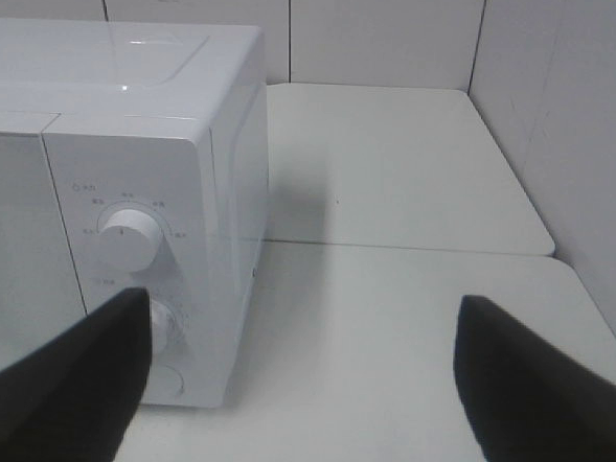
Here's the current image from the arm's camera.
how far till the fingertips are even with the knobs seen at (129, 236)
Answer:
0.189 m.
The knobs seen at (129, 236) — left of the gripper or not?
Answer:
Yes.
